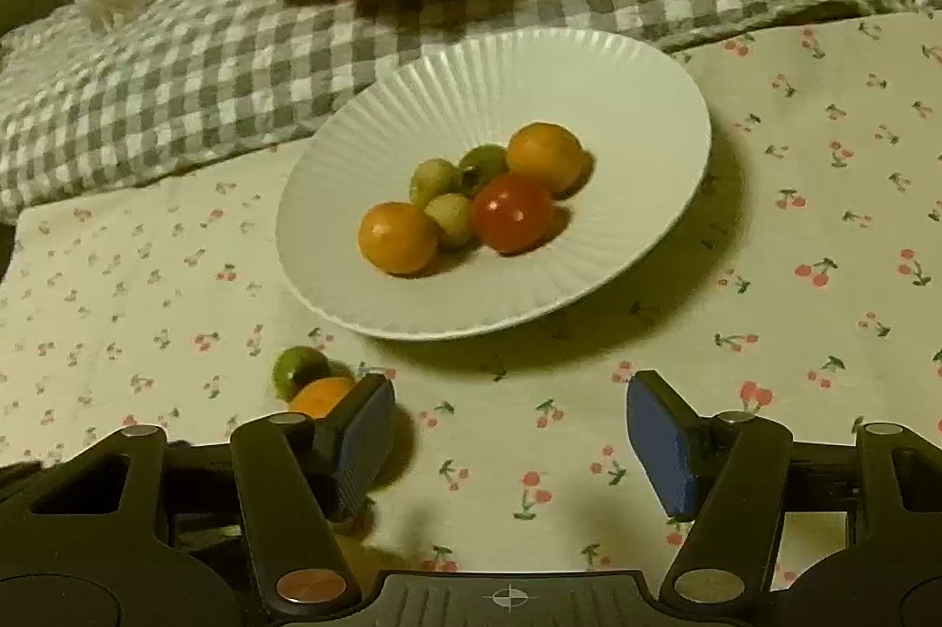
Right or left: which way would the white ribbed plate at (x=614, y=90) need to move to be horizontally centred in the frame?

left

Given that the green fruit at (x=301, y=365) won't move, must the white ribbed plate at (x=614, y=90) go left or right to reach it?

left

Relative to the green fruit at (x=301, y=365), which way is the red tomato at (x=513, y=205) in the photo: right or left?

right

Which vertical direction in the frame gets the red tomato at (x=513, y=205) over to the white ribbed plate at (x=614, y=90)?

up

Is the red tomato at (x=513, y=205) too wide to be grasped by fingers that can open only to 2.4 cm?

yep

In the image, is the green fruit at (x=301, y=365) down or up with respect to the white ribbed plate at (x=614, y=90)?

down

